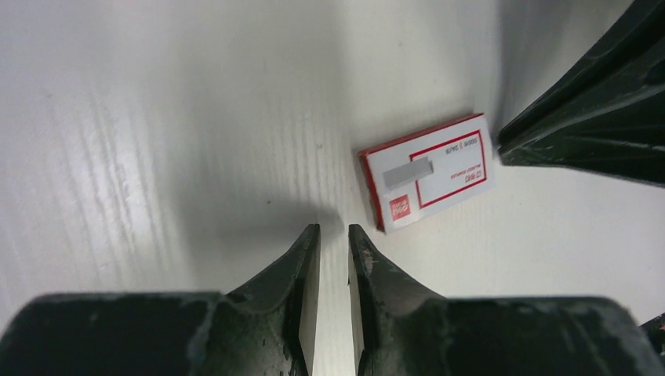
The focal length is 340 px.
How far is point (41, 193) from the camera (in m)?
0.112
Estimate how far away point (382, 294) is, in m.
0.074
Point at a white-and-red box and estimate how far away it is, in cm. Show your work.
Pixel: (428, 168)
Edges: (417, 131), (443, 209)
Apparent size = √((443 - 417)² + (209 - 131)²) = 82 px
Physical size ≈ 4.0 cm
Distance = focal length × physical size / apparent size = 340 × 4.0 / 82 = 16.6 cm
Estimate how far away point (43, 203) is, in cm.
11.2
